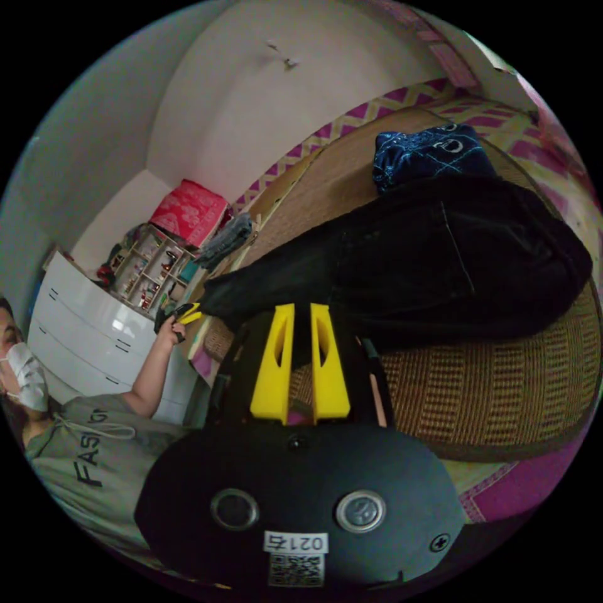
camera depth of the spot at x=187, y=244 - 2.52 m.
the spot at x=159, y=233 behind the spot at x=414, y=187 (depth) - 2.13 m.
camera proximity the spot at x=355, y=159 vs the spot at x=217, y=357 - The spot at x=217, y=357.
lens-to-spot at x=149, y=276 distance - 2.32 m.
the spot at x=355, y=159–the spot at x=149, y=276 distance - 3.30 m.
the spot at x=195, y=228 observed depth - 2.48 m.
